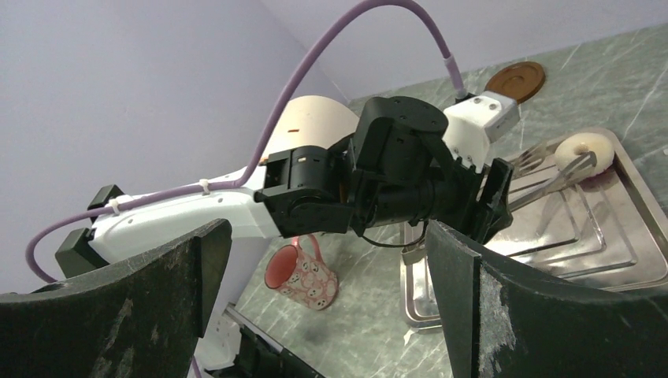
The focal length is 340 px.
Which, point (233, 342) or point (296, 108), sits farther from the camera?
point (296, 108)

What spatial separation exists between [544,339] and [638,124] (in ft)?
1.86

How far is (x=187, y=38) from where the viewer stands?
80.1 cm

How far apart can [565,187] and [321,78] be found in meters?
0.77

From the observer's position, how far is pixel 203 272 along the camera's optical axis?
12.2cm

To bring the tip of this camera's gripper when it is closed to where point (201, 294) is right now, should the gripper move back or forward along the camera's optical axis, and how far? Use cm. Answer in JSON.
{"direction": "back", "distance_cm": 2.9}

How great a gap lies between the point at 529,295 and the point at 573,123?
1.924 ft

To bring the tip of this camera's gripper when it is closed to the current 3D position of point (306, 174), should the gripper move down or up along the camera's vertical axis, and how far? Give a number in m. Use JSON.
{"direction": "up", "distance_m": 0.030}

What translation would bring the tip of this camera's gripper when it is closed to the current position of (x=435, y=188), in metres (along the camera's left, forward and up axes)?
(-0.097, 0.181, 0.018)

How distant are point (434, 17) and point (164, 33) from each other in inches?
23.70

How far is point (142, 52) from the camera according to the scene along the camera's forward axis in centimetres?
74.1

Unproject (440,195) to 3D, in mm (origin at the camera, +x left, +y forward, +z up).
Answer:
(-98, 333, -8)

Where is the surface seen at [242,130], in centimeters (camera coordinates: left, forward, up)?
(25.6, 89.0, 14.9)

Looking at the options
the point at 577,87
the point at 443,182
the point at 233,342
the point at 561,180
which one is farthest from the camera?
the point at 577,87

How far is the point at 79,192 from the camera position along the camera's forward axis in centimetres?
67.0

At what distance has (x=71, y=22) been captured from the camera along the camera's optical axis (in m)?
0.66

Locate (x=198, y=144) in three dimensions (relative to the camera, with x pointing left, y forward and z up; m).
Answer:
(0.340, 0.821, 0.103)

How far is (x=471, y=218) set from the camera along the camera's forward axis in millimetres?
364

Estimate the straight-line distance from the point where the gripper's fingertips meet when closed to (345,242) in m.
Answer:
0.59

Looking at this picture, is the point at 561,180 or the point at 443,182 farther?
the point at 561,180

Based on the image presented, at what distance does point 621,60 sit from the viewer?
0.55 m

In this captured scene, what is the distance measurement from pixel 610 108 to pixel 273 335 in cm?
72.4

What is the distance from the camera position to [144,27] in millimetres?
742

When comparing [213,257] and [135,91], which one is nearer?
[213,257]

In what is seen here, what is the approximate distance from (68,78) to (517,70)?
2.886 ft

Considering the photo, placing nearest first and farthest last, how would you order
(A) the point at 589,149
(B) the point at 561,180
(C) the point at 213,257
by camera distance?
(C) the point at 213,257 → (A) the point at 589,149 → (B) the point at 561,180

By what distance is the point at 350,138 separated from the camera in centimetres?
33.2
